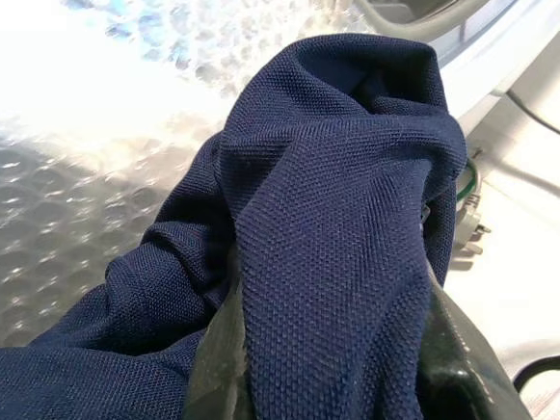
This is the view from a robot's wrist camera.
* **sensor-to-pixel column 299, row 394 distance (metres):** 0.053
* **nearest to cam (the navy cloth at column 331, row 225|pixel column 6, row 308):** navy cloth at column 331, row 225
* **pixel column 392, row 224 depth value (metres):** 0.064
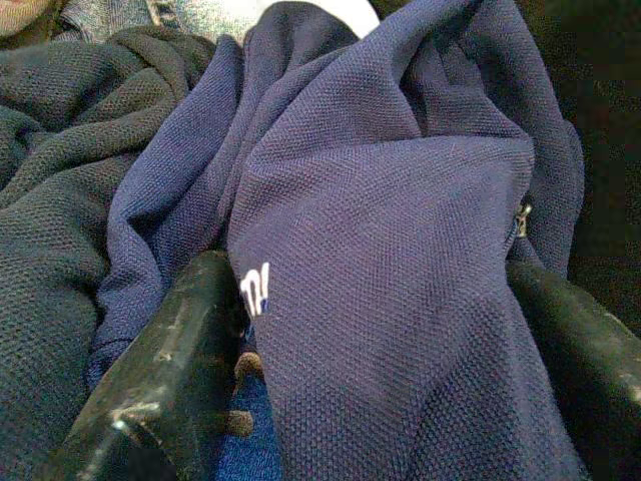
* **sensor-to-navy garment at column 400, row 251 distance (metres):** 0.069
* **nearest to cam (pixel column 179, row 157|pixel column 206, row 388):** pixel column 206, row 388
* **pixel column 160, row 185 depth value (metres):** 0.091
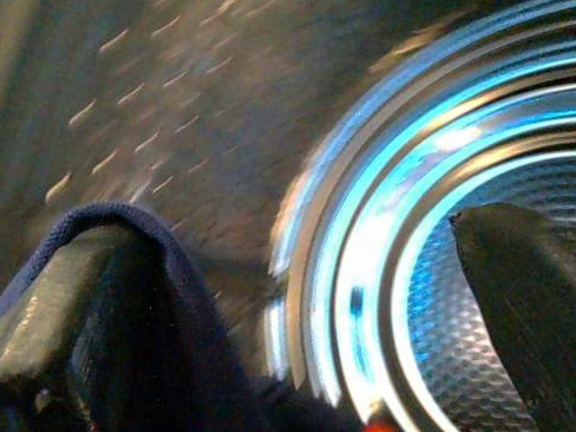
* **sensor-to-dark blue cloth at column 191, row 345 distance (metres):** 0.091
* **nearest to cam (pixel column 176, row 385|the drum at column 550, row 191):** pixel column 176, row 385
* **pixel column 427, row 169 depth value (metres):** 0.525
